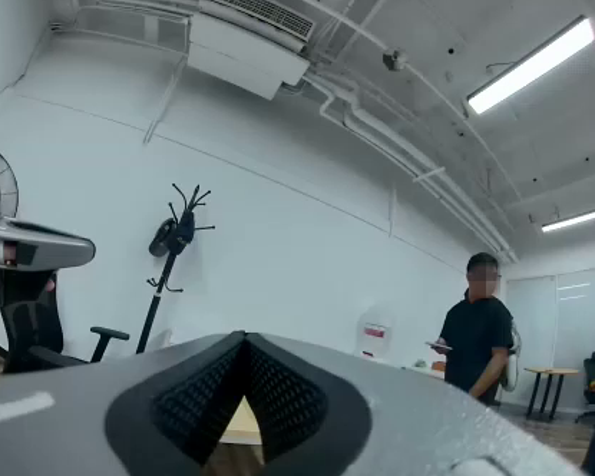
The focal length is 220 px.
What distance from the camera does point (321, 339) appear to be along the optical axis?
70.18 inches

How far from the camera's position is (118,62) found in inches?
47.65

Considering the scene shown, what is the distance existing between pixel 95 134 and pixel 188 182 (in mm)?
900

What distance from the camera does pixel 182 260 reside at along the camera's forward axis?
1350mm

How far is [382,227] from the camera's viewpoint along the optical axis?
7.616 feet

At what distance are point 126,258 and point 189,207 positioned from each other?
57.7cm

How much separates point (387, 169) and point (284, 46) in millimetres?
1800

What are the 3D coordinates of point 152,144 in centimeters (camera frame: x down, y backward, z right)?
(-73.7, -133.7, -109.2)

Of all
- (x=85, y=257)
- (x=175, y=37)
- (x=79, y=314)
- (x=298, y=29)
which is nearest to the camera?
(x=85, y=257)

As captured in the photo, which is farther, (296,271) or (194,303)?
(296,271)

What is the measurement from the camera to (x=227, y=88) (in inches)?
68.48

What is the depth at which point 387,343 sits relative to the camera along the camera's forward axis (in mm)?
1792

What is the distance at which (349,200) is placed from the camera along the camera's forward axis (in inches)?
85.12

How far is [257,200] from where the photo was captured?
169.3 centimetres

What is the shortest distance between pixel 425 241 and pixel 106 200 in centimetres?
333.0

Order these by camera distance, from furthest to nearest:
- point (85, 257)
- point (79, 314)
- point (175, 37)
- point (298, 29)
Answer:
point (175, 37) > point (298, 29) > point (79, 314) > point (85, 257)

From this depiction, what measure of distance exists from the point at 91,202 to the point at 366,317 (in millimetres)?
2446

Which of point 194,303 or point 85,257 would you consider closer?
point 85,257

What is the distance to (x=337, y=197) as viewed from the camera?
2.099m

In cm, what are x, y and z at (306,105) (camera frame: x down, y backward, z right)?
(-142.5, -214.6, 14.5)

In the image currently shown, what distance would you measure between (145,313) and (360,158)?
250.8cm

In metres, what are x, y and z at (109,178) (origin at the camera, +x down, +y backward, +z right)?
(-0.429, -1.148, -1.329)

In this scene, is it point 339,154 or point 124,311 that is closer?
point 124,311
